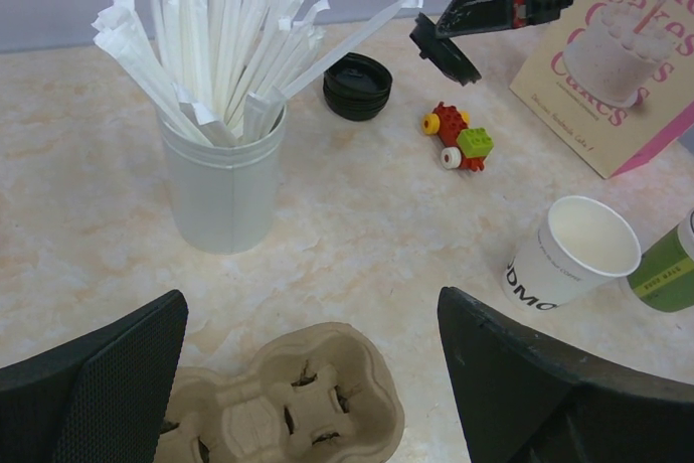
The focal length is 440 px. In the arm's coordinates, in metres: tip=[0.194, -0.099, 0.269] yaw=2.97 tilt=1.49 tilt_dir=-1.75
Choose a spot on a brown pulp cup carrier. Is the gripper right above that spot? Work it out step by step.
Brown pulp cup carrier: pixel (297, 422)
Spot straight below the gripper: (274, 420)
Offset right in the image ~ 0.020 m
Offset up in the image ~ 0.009 m
Image right, in the arm's axes = (cos(yaw), sin(yaw)) = (cos(2.97), sin(2.97)) = (-0.985, 0.171)
Image up, in the arm's axes = (-sin(yaw), cos(yaw)) = (-0.171, -0.985)
Move = offset right * image right + offset up * image up = 0.020 * (-0.985, 0.171) + 0.009 * (-0.171, -0.985) = (-0.021, -0.005) m
Goal = tip + move = (0.194, -0.099) + (-0.021, -0.005) = (0.173, -0.104) m
Length of the move = sqrt((-0.021)**2 + (-0.005)**2) = 0.022 m
Lined up (within 0.02 m)? 0.022 >= 0.02, so no
